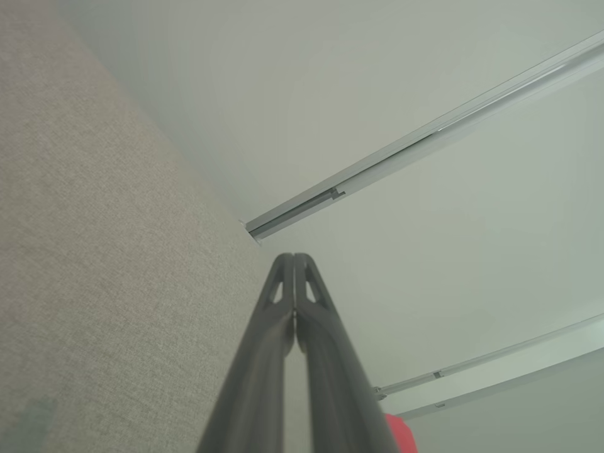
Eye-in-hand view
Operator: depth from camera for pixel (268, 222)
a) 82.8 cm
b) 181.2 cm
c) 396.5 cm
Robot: a
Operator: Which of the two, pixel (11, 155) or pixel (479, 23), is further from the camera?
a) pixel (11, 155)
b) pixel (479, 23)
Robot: b
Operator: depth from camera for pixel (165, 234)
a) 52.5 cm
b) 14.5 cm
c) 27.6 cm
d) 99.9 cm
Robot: c
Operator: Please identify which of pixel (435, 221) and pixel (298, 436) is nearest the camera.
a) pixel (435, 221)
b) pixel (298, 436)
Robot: b
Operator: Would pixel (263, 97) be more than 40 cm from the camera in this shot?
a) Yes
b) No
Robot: a
